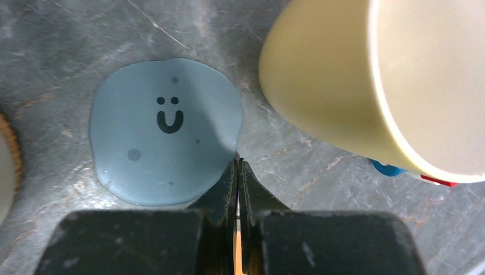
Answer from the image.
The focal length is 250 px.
Question: Look at the pale blue smiley coaster near (166, 123): is the yellow mug to its left or its right in the photo?
Answer: Right.

Question: If the pale blue smiley coaster near (166, 123) were pushed to the yellow mug, would it move closer to the viewer or farther from the viewer?
Answer: Closer.

Question: Considering only width, is the pale blue smiley coaster near (166, 123) narrow enough to pass between fingers opened to 63 mm? (Y/N)
Answer: N.

